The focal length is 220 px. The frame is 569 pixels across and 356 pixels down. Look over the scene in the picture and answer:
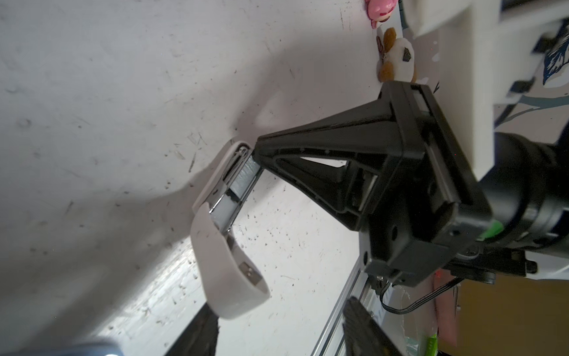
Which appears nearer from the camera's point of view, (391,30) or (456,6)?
(456,6)

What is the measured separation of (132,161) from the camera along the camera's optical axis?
10.8 cm

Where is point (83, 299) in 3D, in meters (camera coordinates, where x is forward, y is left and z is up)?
(0.095, 0.088, -0.050)

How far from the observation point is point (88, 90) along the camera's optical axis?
0.096 metres

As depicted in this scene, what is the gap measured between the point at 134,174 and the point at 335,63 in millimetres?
230

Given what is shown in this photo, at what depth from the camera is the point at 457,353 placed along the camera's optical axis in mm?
915

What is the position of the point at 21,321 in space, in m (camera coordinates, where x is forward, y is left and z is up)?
(0.082, 0.100, -0.051)

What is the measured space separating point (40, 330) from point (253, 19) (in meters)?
0.197

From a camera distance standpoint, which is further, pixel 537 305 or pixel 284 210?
pixel 537 305

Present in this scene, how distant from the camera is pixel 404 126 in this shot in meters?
0.107

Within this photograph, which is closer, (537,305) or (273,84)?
(273,84)

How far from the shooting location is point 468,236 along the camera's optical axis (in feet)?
0.278

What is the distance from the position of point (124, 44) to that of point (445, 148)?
157 mm

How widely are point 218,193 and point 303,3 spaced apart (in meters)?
0.188

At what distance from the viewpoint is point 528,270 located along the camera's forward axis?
24.9 centimetres

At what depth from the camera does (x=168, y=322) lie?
121mm

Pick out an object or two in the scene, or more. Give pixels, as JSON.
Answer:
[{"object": "white stapler", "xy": [227, 260]}]

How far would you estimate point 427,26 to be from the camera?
0.074m
